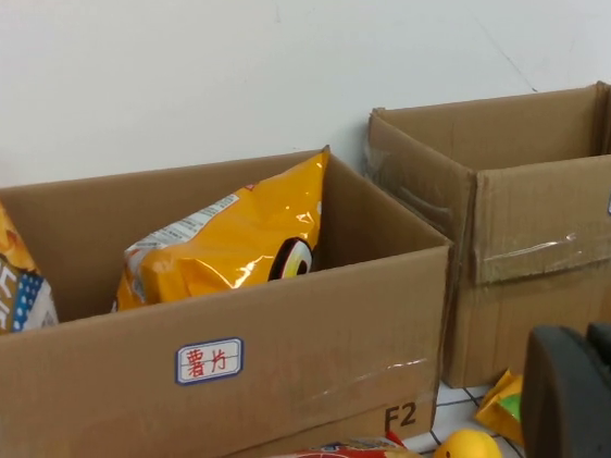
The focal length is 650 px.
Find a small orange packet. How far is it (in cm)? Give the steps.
Location: (254, 237)
Opposite edges: (115, 304), (321, 208)
Span in the image = √((321 - 115)² + (304 - 208)²) = 227 px
True span ≈ 17.2 cm
Distance from the camera = focal length · true span / span in the image = 650 · 17.2 / 227 = 49.3 cm
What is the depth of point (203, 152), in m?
0.57
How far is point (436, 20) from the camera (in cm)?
60.2
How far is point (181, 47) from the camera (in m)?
0.53
